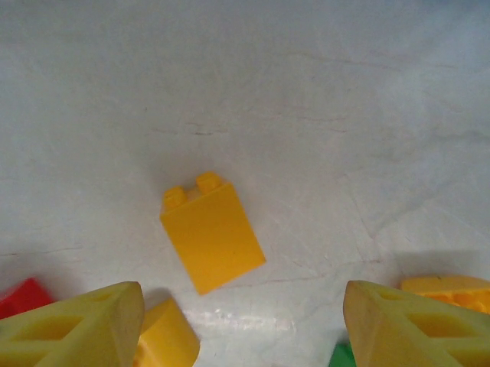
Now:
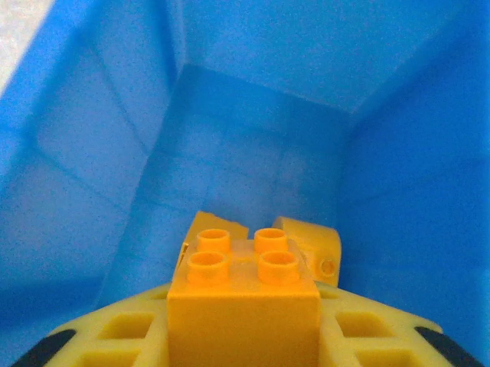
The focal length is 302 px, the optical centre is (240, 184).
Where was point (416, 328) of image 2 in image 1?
on the gripper
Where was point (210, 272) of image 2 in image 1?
moved
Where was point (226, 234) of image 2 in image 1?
moved
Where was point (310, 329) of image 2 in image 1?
moved
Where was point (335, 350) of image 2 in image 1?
on the gripper
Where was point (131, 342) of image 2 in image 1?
on the gripper
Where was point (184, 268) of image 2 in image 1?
moved
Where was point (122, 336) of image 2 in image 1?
on the gripper
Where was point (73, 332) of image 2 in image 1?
on the gripper
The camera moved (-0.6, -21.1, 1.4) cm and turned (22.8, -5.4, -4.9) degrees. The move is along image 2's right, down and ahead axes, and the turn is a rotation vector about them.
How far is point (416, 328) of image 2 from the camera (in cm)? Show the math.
Same point in image 1: it moves with the camera, so can't triangulate
Estimated depth ≈ 6.2 cm
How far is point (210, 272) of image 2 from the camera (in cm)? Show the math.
Same point in image 1: it moved, so can't triangulate
Estimated depth ≈ 6.5 cm
